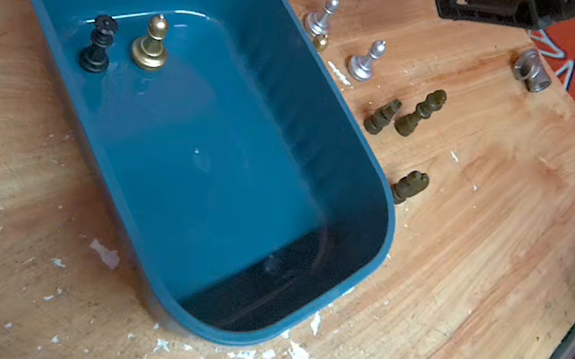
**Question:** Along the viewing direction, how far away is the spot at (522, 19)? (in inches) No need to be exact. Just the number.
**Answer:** 12

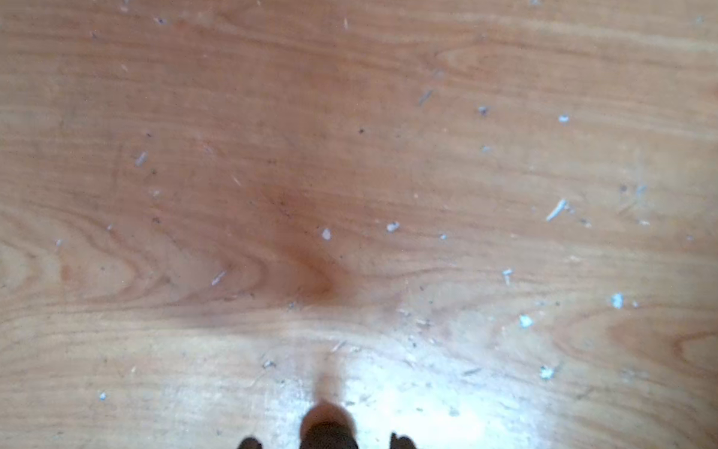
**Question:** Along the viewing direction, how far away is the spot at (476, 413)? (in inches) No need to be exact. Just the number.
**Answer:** 5

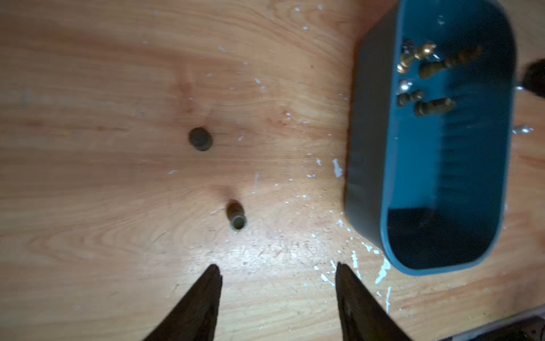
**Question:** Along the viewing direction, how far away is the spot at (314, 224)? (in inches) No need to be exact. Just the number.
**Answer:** 8

